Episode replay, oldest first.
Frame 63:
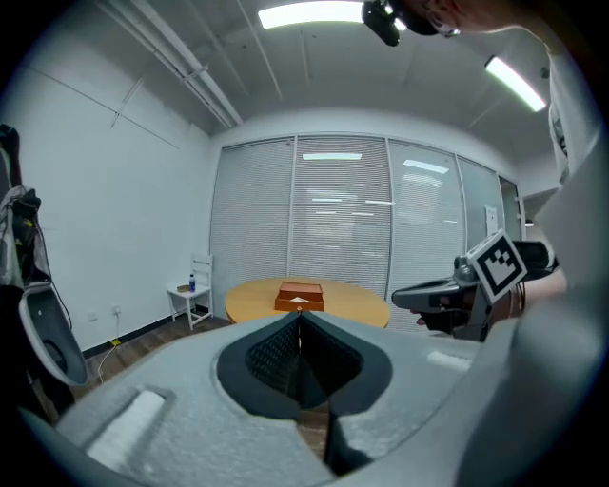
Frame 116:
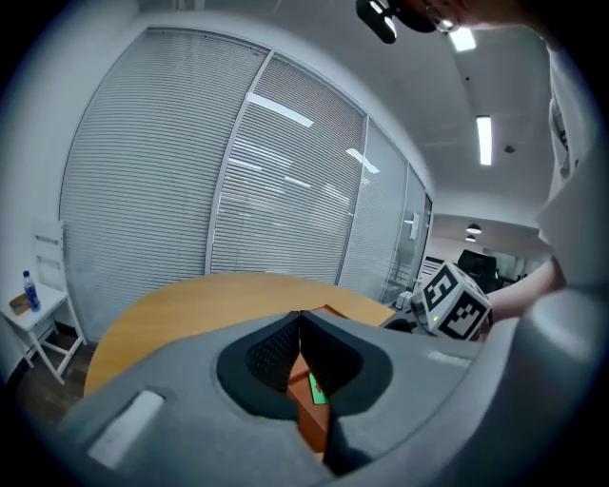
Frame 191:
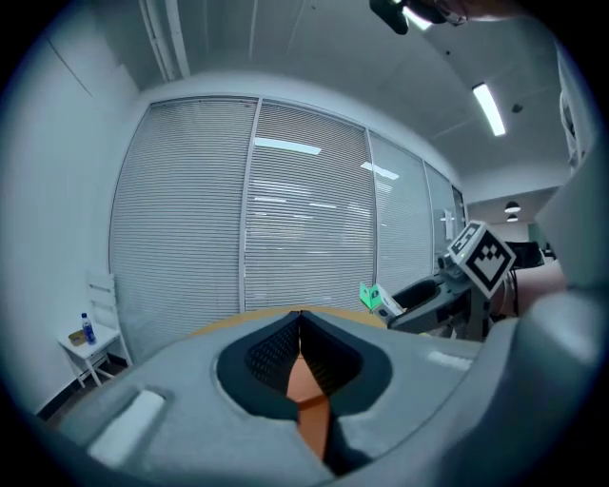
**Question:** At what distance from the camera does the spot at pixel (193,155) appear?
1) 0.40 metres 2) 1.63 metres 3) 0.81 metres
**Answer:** 3

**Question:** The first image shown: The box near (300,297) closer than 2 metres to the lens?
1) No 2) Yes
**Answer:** 2

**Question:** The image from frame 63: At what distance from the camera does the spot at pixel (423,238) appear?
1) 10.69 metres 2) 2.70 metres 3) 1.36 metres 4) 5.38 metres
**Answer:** 3

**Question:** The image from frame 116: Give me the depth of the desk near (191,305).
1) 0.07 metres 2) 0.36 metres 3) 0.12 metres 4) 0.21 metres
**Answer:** 2

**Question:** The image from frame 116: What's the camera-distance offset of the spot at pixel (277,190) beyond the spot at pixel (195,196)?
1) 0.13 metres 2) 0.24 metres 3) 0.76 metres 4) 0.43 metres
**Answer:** 2

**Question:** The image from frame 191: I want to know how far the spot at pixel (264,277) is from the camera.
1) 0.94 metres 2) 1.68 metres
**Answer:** 1

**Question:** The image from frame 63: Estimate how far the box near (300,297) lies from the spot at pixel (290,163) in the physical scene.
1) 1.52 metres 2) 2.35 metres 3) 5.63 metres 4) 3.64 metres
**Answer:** 1

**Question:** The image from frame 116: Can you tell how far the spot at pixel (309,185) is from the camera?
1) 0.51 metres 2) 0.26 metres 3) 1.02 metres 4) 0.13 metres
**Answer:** 3

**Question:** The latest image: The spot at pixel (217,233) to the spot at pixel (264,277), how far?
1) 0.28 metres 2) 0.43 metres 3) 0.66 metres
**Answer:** 2

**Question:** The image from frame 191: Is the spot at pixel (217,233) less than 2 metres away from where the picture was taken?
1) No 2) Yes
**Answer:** 2

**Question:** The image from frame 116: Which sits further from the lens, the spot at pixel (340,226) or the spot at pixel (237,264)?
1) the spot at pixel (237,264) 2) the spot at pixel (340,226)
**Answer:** 2

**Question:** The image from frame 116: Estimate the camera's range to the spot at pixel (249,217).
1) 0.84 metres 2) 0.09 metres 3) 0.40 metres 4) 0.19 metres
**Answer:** 1

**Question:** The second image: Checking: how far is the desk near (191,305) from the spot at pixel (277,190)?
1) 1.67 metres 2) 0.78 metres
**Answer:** 2

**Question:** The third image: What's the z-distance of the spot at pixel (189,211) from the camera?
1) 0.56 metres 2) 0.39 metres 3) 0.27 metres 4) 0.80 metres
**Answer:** 4

